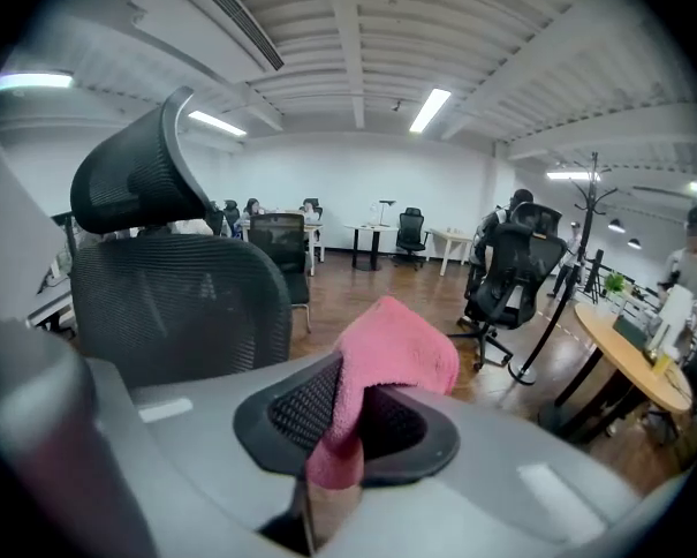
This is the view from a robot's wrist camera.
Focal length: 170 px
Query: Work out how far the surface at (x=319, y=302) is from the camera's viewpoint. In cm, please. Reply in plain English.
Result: The surface at (x=319, y=302) sits 202.3 cm from the camera.
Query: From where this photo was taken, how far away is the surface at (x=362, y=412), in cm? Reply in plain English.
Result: In camera coordinates, the surface at (x=362, y=412) has a depth of 9.2 cm.
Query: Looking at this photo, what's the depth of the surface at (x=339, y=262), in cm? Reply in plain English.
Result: Along the camera's viewing axis, the surface at (x=339, y=262) is 335.7 cm out.
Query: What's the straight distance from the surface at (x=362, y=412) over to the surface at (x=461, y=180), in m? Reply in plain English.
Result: The surface at (x=362, y=412) and the surface at (x=461, y=180) are 4.155 m apart.
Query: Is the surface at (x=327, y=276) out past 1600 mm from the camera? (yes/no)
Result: Yes
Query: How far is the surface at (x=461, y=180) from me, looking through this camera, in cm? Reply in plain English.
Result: In this image, the depth of the surface at (x=461, y=180) is roughly 285.5 cm.
